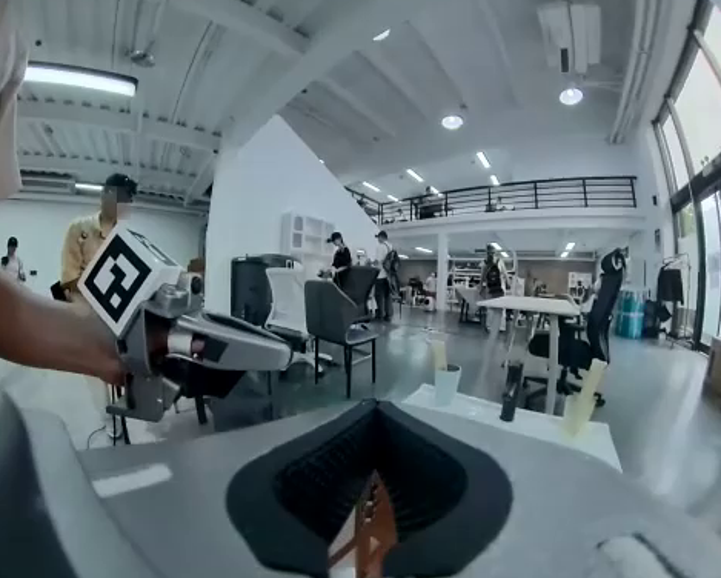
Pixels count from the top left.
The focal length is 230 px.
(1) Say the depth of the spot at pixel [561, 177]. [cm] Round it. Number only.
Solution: 404
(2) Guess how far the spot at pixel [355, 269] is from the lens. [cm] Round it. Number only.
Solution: 202
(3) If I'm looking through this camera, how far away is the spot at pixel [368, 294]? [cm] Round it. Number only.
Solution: 227
